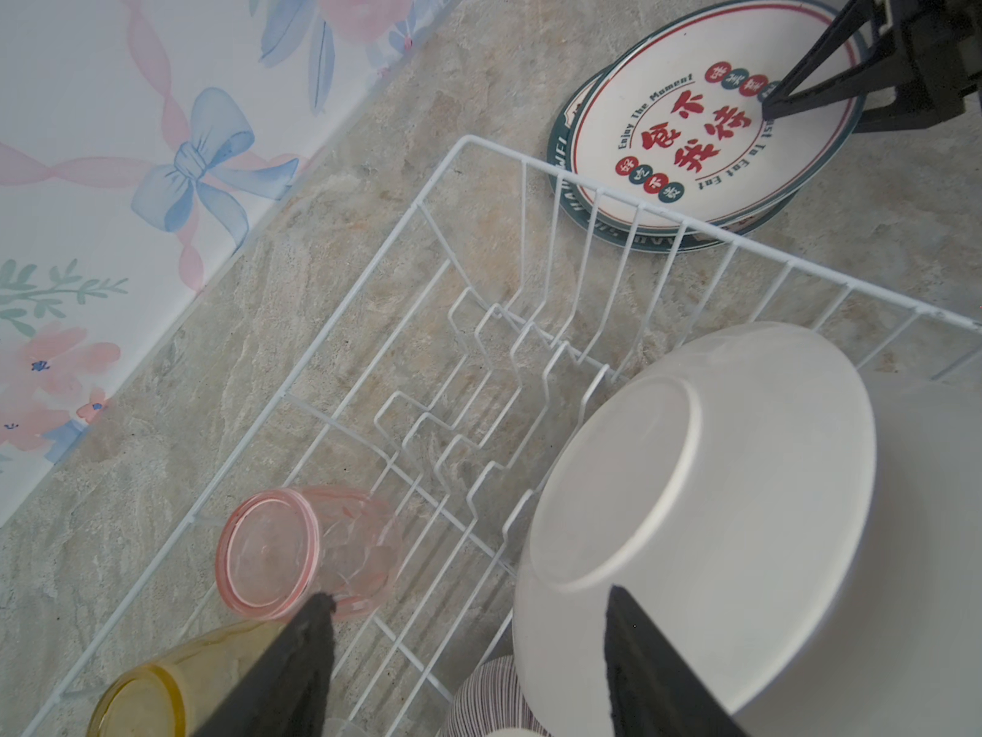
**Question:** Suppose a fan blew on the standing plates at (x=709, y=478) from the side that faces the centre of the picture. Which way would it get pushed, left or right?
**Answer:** Right

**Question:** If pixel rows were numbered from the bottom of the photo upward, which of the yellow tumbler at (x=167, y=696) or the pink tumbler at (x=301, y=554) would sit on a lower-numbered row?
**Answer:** The yellow tumbler

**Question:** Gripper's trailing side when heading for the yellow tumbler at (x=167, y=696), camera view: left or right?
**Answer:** Right

